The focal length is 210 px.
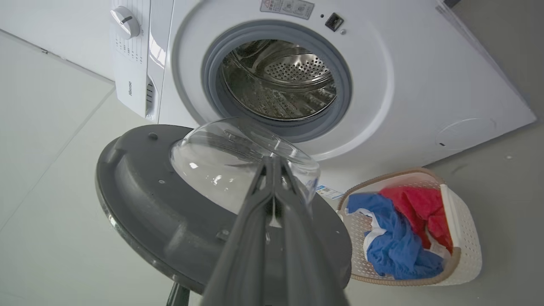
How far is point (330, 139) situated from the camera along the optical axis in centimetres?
56.6

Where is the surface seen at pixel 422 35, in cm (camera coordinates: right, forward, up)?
(23.0, 30.8, 17.3)

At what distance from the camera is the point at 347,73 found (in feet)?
1.326

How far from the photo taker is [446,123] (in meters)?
0.436

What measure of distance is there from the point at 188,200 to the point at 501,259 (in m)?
0.584

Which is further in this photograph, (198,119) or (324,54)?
(198,119)

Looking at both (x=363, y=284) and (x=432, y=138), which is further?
(x=363, y=284)

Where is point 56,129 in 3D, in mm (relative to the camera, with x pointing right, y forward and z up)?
(-1015, 959, 99)

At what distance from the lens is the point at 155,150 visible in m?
0.317

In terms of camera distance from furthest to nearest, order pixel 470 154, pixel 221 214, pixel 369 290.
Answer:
pixel 369 290, pixel 470 154, pixel 221 214

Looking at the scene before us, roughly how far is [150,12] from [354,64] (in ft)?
1.241

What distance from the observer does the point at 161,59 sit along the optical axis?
1.442 feet

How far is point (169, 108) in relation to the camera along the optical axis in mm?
559

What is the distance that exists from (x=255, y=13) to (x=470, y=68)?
36.7cm

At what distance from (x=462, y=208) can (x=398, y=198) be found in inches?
4.60

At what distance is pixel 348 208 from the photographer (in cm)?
61.2

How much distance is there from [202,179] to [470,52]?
1.481 ft

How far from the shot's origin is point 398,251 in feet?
1.458

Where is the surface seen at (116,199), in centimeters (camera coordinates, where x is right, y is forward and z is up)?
(-17.4, 23.3, -5.6)

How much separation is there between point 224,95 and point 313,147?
0.287 meters

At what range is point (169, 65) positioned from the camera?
1.467 feet

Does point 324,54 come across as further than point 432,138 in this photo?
No

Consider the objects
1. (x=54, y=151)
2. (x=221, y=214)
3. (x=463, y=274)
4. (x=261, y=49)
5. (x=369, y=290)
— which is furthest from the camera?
(x=54, y=151)
